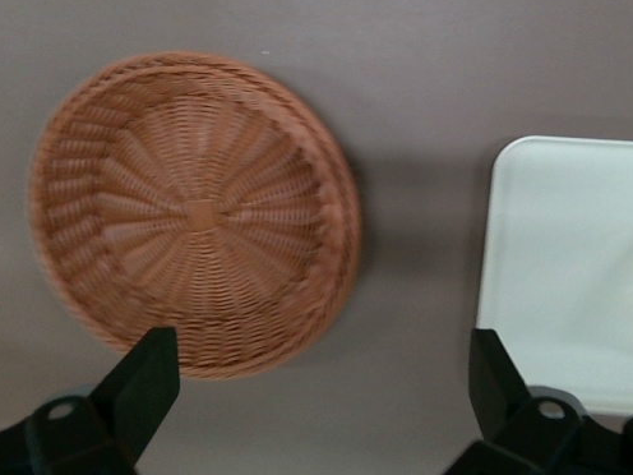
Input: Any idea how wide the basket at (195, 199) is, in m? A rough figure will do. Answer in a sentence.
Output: The basket at (195, 199) measures 0.29 m across.
